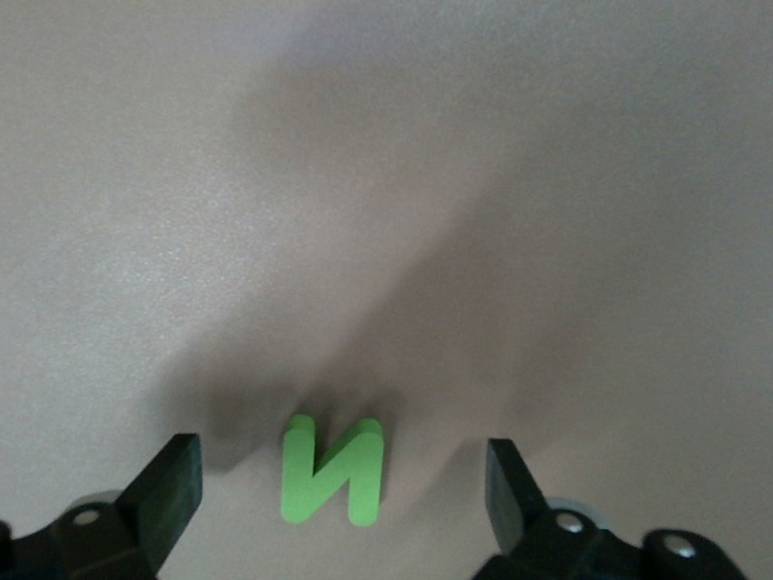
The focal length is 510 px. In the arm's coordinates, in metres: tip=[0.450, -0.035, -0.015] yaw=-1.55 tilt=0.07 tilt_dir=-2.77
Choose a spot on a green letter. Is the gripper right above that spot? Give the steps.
Green letter: pixel (352, 459)
Where the gripper would land: (343, 463)
Offset right in the picture ~ 0.004 m
Offset up in the picture ~ 0.010 m
Picture right, in the arm's axes = (cos(yaw), sin(yaw)) = (cos(-1.55), sin(-1.55)) = (0.021, -1.000)
Picture up, in the arm's axes = (-sin(yaw), cos(yaw)) = (1.000, 0.021)
Move = offset right * picture right + offset up * picture up = 0.004 * (0.021, -1.000) + 0.010 * (1.000, 0.021) = (0.010, -0.004) m
Target = tip + move = (0.450, -0.035) + (0.010, -0.004) = (0.460, -0.039) m
Distance to move = sqrt(0.010**2 + (-0.004)**2) = 0.011 m
Lined up (within 0.02 m)? 0.011 < 0.02, so yes
